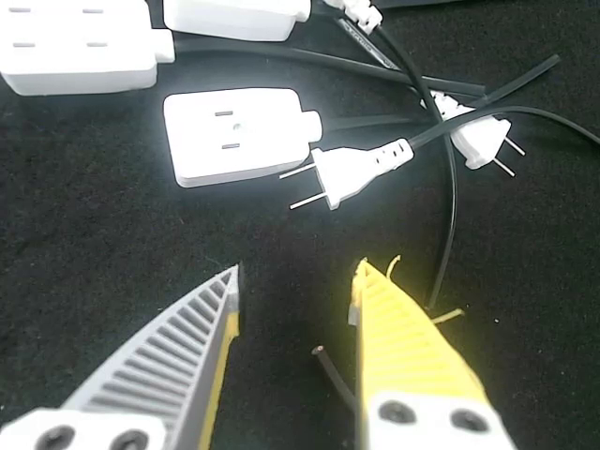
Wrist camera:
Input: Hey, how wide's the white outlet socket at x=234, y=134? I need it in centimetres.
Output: Around 3.2 centimetres across.
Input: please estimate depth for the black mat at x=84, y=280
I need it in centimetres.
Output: Roughly 15.4 centimetres.
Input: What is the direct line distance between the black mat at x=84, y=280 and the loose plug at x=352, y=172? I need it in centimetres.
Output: 10.6 centimetres
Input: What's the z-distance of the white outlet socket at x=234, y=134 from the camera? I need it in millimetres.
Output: Roughly 150 millimetres.
